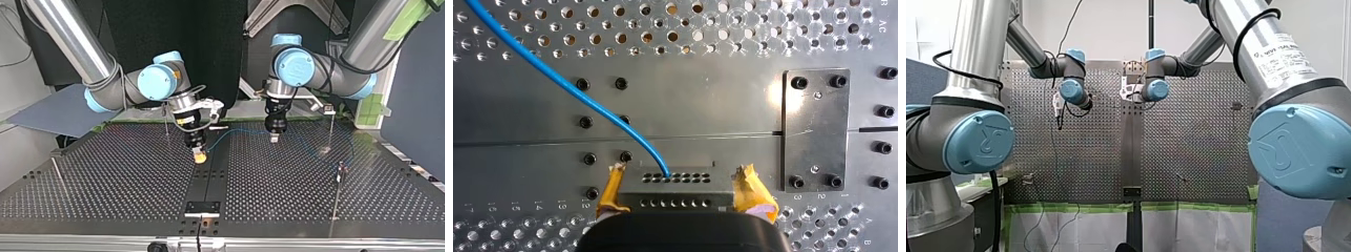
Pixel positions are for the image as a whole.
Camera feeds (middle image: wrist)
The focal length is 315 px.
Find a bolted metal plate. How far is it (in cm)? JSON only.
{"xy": [815, 128], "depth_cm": 25.5}
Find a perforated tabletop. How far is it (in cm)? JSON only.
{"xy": [516, 221], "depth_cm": 27.2}
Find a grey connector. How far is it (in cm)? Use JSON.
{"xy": [676, 177], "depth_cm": 11.4}
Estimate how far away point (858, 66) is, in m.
0.251
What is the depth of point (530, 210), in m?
0.271
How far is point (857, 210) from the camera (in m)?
0.272
